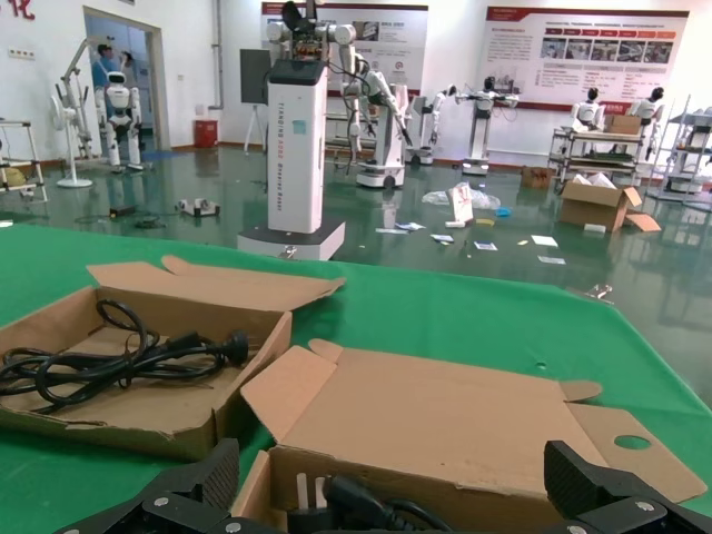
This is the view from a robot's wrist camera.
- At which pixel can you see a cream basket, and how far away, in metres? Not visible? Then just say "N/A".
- N/A
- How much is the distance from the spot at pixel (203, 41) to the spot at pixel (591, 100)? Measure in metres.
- 5.8m
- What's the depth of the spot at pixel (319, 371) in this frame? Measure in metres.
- 0.4m
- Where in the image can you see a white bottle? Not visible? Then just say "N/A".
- N/A
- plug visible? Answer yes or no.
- yes
